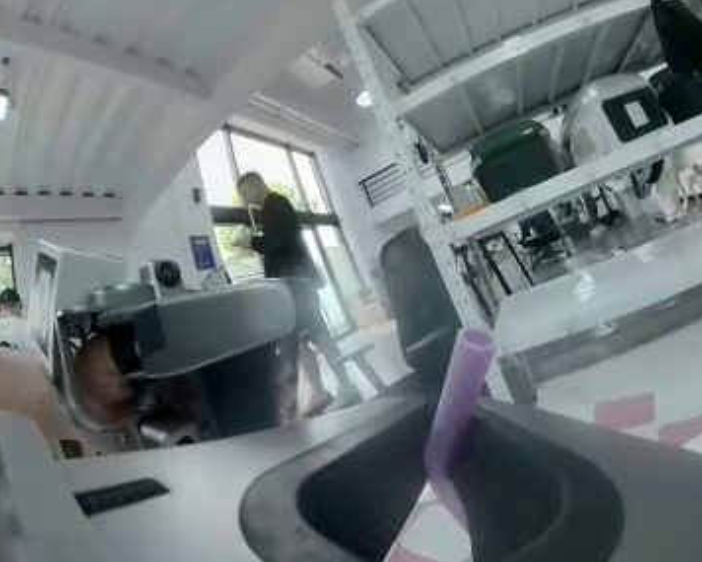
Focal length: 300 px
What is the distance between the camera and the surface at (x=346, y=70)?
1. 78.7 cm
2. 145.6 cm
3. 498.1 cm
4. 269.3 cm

3

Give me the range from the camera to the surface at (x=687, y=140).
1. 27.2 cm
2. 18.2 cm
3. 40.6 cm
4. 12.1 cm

3

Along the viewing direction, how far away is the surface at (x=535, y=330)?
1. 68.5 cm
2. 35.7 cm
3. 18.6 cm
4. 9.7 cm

1

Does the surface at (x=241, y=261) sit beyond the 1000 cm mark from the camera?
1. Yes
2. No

2

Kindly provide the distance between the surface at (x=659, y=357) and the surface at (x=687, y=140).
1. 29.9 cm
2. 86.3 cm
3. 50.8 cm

2

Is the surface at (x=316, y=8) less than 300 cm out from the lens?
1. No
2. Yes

2

